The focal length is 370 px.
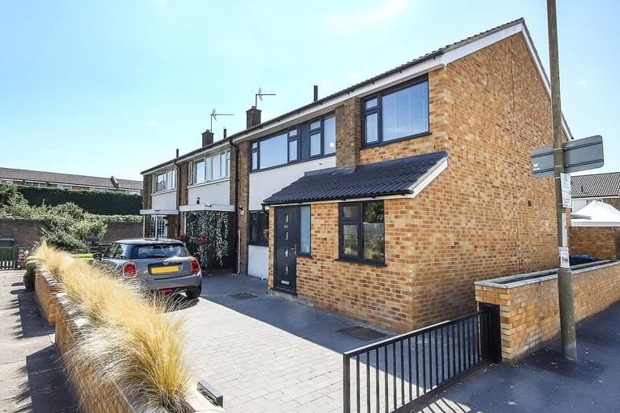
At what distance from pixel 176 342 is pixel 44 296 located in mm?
6738

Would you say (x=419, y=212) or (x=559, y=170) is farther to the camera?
(x=419, y=212)

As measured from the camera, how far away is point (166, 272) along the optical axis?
841 centimetres

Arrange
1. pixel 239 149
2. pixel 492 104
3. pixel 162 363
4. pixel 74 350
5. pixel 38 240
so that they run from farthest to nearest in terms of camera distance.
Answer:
pixel 38 240, pixel 239 149, pixel 492 104, pixel 74 350, pixel 162 363

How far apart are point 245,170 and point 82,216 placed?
786 inches

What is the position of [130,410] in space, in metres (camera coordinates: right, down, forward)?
(-1.09, 1.24, 2.31)

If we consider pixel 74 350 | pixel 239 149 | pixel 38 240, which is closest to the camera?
pixel 74 350

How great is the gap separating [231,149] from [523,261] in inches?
412

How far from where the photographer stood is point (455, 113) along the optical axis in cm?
724

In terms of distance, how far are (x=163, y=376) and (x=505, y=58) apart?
9777 millimetres

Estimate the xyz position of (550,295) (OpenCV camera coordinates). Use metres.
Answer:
(3.94, 1.45, 5.89)

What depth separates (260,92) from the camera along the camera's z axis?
15.6 m

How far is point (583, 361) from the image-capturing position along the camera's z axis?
5217 millimetres

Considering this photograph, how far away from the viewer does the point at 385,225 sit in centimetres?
682

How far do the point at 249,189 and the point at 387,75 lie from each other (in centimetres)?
709

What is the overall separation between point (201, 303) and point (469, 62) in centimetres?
810

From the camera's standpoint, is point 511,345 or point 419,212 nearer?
point 511,345

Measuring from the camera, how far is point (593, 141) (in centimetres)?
499

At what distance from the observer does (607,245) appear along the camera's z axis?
11.1 m

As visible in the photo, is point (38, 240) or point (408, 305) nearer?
point (408, 305)

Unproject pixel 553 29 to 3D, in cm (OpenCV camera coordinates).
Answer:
(375, -273, 545)

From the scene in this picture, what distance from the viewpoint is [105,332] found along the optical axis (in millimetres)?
3020

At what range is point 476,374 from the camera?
15.5ft
